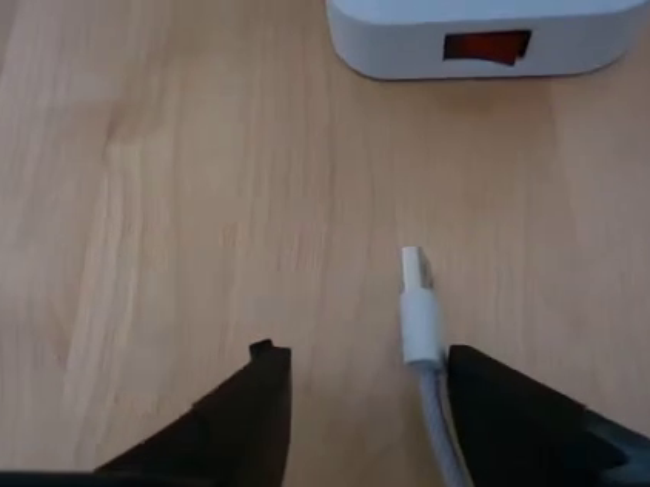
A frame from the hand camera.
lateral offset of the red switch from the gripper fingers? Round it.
right: 0.03 meters
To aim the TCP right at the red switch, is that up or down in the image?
up
